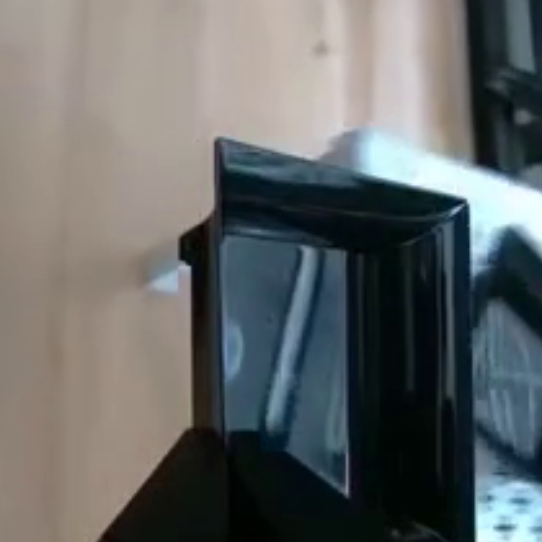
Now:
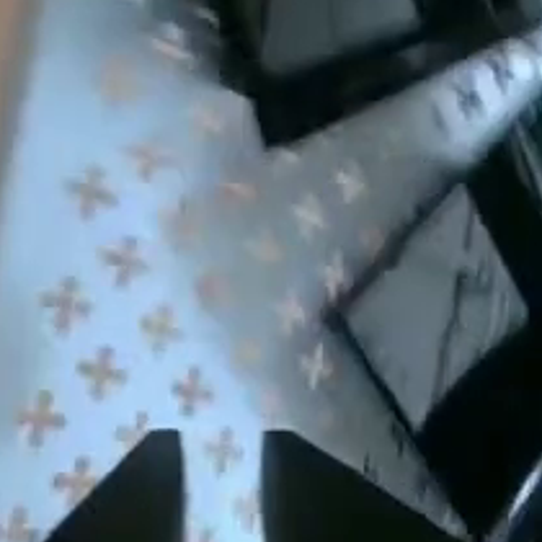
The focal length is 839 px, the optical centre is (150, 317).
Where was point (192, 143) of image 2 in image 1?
hidden
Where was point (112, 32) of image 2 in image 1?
hidden
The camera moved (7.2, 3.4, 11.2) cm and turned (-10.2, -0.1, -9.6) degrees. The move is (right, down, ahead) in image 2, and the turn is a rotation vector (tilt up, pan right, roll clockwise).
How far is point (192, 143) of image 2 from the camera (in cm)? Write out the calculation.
Same point in image 1: hidden, so can't triangulate
Depth ≈ 12.2 cm
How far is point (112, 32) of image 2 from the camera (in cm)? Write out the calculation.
Same point in image 1: hidden, so can't triangulate
Depth ≈ 11.5 cm
